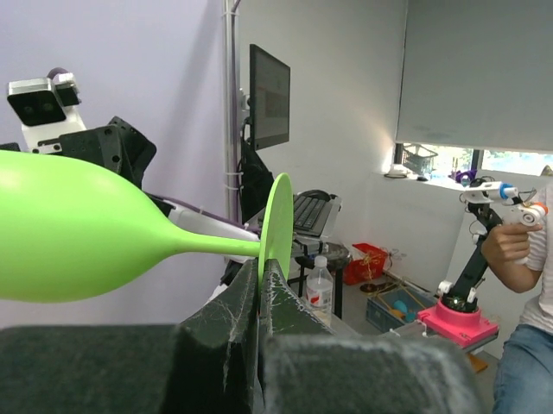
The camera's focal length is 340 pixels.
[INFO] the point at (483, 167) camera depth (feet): 9.1
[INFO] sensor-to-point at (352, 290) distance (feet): 10.0
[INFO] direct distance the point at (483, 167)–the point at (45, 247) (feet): 10.5
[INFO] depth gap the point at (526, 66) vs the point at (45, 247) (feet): 6.9
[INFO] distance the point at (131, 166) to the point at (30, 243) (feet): 1.1
